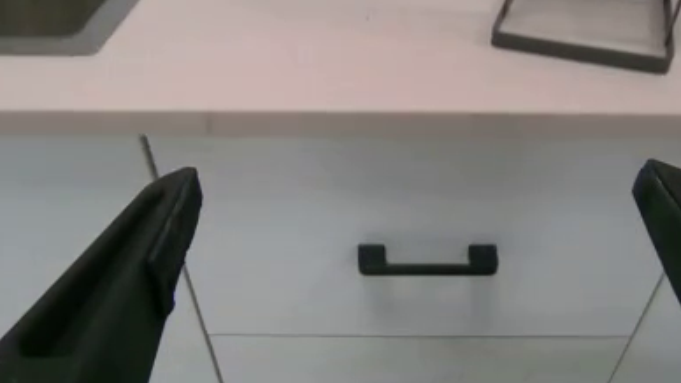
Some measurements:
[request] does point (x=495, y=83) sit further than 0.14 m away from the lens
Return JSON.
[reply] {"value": true}
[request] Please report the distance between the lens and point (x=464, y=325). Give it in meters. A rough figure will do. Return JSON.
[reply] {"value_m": 0.46}
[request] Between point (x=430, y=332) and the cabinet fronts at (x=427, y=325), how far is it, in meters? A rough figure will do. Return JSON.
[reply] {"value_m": 0.01}
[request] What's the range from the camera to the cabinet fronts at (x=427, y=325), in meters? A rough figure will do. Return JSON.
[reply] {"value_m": 0.46}
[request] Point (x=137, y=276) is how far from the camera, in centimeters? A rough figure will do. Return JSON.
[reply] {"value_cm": 10}
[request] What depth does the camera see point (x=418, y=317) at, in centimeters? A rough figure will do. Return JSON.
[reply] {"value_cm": 45}
